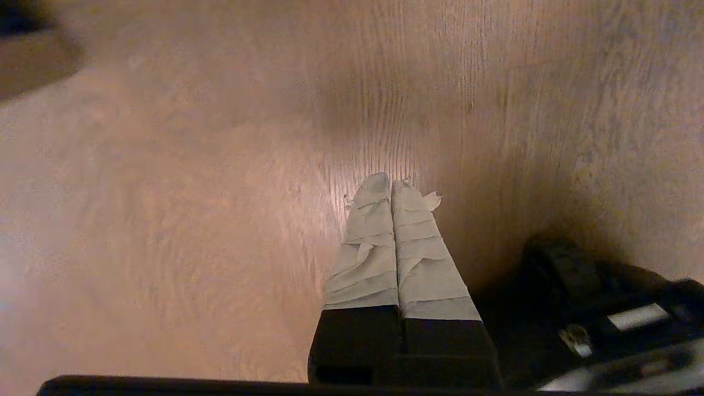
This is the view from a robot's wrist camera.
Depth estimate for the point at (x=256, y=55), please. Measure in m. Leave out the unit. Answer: 0.411
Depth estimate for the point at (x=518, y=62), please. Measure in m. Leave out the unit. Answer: 0.473
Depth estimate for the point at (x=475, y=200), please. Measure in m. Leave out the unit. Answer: 0.574
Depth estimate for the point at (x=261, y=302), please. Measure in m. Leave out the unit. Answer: 0.605
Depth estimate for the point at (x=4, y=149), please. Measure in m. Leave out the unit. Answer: 0.411
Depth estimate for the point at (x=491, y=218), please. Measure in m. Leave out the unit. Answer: 0.599
